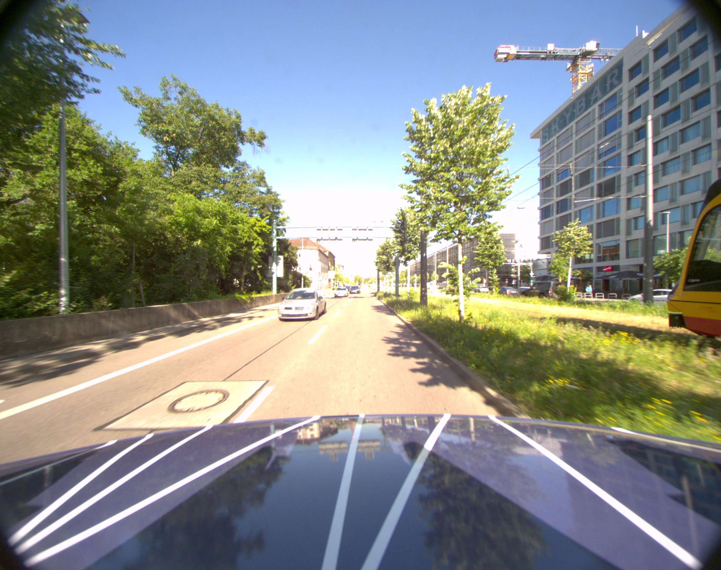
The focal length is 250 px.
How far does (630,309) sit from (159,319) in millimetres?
14180

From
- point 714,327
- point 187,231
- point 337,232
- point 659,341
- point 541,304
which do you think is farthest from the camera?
point 337,232

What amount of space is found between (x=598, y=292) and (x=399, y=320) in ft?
123

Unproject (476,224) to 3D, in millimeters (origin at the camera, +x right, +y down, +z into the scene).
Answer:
(3748, -2076, 8295)

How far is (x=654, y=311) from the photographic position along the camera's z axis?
5463 millimetres

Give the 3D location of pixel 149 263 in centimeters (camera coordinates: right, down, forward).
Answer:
(-1174, -133, 1400)

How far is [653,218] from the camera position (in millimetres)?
5527

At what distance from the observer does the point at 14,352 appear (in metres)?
5.40

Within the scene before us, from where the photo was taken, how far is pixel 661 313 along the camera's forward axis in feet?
17.5

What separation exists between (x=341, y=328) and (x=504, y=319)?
20.0 ft

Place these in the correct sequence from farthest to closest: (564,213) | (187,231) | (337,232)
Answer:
(564,213)
(337,232)
(187,231)

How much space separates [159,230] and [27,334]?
35.4ft

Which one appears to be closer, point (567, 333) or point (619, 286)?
point (567, 333)

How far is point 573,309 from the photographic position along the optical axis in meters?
14.2

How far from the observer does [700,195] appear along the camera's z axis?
4776 mm

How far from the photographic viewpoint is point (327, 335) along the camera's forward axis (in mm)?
8474

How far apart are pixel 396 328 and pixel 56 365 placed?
29.4ft

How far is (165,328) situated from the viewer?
950cm

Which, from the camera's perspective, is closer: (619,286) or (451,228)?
(451,228)

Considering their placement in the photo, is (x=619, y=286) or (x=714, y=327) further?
(x=619, y=286)

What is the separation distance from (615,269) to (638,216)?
8.45m

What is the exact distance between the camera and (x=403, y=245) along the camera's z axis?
57.8 feet

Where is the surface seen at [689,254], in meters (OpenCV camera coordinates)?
(6.22, -0.63, 4.81)
